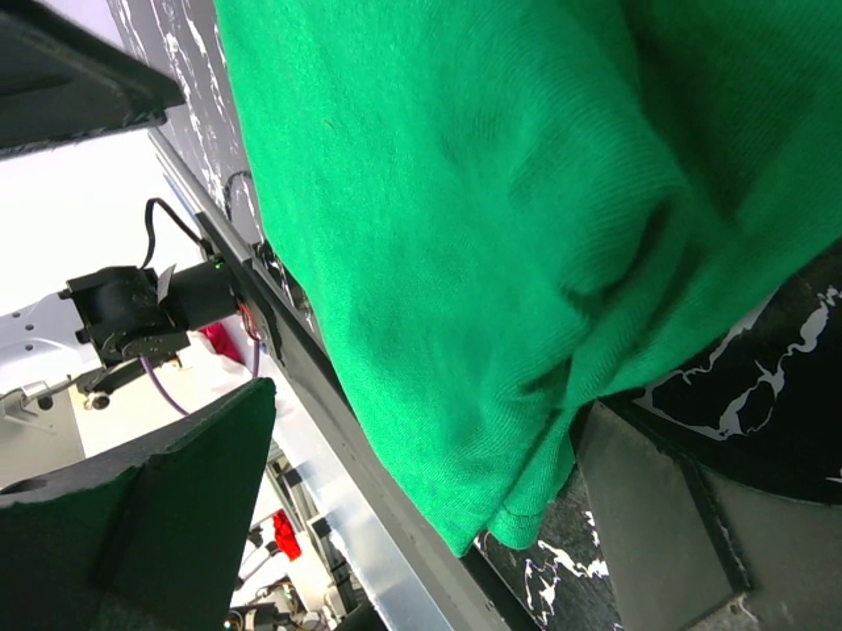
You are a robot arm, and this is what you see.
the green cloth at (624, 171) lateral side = right
